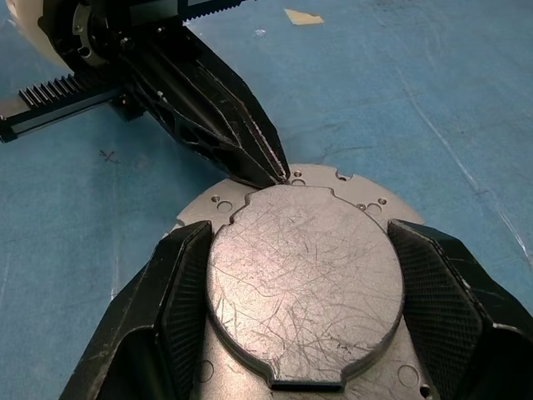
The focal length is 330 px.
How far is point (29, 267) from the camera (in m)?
0.14
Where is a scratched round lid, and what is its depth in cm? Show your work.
Position in the image: (306, 283)
Edges: (207, 287), (402, 287)
Size in pixels = 402 − 207 = 195 px
Real size ≈ 4.8 cm
Distance from the camera = focal length × real size ÷ size in pixels = 330 × 4.8 ÷ 195 = 8.1 cm
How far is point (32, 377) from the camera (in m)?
0.12
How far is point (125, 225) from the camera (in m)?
0.15
